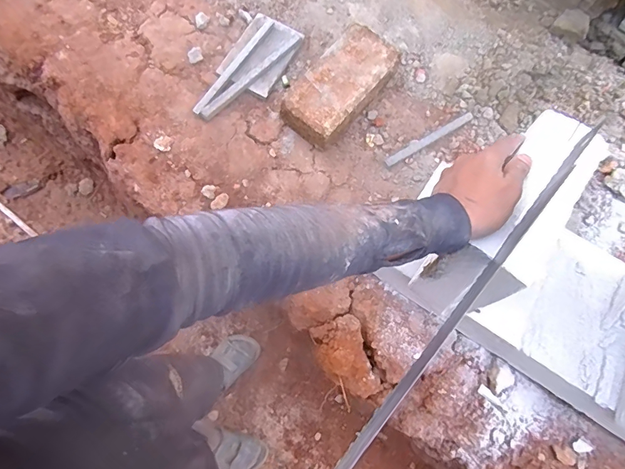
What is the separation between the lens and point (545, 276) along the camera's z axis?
585 millimetres

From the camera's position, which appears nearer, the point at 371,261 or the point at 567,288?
the point at 371,261

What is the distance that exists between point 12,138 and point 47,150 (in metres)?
0.137

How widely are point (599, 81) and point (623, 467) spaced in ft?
2.054

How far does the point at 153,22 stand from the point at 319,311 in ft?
2.000

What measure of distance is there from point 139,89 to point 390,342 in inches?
23.38

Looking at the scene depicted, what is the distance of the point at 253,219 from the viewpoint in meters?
0.296

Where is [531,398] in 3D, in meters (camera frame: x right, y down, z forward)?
(0.330, 0.247, 0.623)

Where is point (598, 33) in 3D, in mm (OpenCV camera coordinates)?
(528, -370, 763)

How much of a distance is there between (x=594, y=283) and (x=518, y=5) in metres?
0.542

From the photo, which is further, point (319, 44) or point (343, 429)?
point (343, 429)

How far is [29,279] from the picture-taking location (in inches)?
7.52

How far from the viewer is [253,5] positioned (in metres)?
0.780

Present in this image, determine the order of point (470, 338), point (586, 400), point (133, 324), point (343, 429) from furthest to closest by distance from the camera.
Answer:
point (343, 429)
point (470, 338)
point (586, 400)
point (133, 324)

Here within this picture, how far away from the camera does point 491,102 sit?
0.736 meters

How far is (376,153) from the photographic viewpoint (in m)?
0.727

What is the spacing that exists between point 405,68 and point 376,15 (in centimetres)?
12.2

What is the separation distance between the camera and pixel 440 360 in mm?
618

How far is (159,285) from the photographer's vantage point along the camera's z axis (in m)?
0.245

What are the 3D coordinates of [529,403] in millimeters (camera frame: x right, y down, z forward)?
(328, 255, 624)

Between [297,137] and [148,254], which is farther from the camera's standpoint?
[297,137]

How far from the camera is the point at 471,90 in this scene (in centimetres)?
74.1

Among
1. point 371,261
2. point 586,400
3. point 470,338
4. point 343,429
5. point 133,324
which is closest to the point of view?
point 133,324
